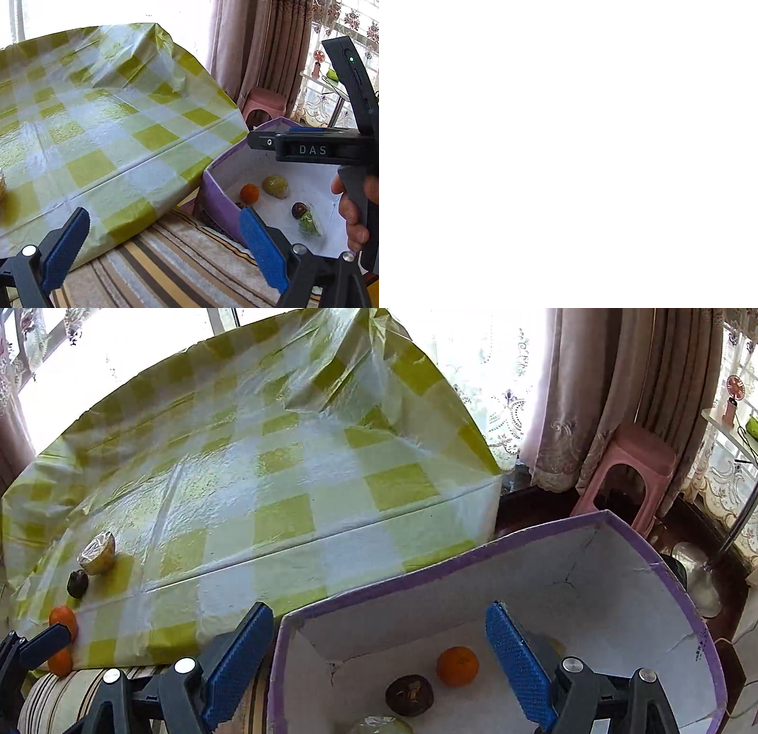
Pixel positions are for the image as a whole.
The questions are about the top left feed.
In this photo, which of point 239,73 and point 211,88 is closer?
point 211,88

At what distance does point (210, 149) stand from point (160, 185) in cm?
10.5

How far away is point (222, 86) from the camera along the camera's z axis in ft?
3.815

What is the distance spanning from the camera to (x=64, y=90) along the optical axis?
1.378ft

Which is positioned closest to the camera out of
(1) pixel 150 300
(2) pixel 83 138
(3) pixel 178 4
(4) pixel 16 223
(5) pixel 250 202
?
(1) pixel 150 300

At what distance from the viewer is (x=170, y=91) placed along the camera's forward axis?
1.423 ft

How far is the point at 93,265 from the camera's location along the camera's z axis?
14.8 centimetres

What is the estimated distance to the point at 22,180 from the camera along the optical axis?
0.644 feet

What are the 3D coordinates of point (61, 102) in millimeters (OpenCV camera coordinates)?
(-291, -121, 376)

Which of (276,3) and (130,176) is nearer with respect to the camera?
(130,176)

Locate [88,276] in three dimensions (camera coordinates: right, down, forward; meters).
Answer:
(-0.086, 0.110, 0.134)

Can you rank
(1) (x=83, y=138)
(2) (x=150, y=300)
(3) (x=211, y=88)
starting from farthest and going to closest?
(3) (x=211, y=88), (1) (x=83, y=138), (2) (x=150, y=300)

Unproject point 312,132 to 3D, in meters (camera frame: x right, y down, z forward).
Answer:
(0.095, -0.016, 0.130)

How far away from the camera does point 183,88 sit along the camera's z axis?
42.4 centimetres

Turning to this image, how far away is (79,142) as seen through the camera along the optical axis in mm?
275

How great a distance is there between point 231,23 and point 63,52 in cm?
85.7

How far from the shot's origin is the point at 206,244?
192 mm

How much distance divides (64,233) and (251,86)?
1299mm

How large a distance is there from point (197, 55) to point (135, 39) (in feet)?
2.421

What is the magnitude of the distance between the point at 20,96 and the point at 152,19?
0.664 m

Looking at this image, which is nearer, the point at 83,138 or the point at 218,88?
the point at 83,138

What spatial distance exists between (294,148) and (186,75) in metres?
0.337

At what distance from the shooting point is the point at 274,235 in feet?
0.262
